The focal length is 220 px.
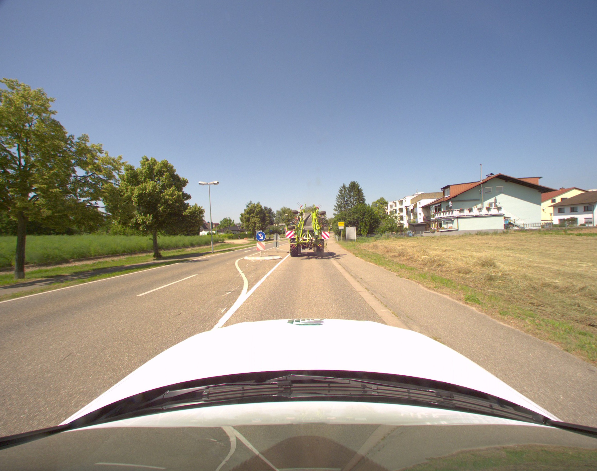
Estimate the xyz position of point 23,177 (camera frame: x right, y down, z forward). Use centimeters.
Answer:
(-1296, -261, 1038)

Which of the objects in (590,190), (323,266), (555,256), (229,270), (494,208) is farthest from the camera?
(590,190)

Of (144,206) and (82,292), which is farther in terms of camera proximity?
(144,206)

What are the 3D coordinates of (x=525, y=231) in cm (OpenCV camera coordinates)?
(3140, -35, 3148)

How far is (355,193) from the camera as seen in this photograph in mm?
79001

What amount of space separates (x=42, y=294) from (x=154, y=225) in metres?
12.5

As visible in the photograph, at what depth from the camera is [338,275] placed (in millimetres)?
8114

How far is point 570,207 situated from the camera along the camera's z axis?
5463 centimetres

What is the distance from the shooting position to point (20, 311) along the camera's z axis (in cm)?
475

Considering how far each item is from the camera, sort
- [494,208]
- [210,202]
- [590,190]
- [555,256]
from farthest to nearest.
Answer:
[590,190] → [494,208] → [210,202] → [555,256]

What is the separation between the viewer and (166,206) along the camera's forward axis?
18442mm

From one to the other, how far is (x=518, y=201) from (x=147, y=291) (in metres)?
49.0

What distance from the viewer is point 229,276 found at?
8.40m

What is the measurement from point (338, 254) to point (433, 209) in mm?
36611

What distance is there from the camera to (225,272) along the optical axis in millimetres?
9333

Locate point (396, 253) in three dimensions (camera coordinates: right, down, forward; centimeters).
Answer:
(618, 126, 1463)

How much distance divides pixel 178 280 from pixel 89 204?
7.50 metres

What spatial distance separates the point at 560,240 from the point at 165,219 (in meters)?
35.8

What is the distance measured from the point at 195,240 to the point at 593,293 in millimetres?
38991

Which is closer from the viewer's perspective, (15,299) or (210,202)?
(15,299)

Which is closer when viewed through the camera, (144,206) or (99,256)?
(144,206)

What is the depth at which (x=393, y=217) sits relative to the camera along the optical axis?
7980 cm

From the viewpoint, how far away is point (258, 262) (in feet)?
40.3
